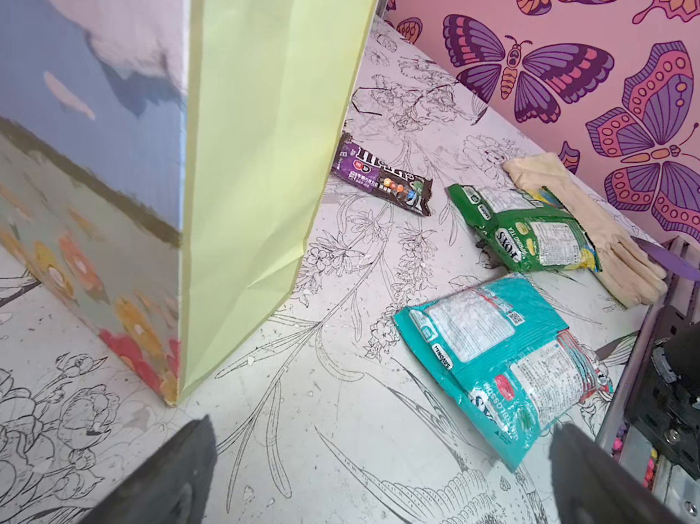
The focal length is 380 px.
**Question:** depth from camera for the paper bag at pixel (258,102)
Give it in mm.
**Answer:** 133 mm

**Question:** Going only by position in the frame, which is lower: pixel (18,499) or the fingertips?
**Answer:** pixel (18,499)

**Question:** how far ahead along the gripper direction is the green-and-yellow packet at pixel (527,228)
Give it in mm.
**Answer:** 310 mm

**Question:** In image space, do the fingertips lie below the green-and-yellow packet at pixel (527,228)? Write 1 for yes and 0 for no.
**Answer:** 1

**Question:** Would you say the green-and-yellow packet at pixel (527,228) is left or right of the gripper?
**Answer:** right

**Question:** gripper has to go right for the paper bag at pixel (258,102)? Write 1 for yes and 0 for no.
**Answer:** 0

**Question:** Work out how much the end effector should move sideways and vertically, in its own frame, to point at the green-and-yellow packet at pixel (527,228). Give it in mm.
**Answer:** right: 158 mm / down: 99 mm

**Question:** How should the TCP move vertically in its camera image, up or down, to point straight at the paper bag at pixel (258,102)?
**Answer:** up

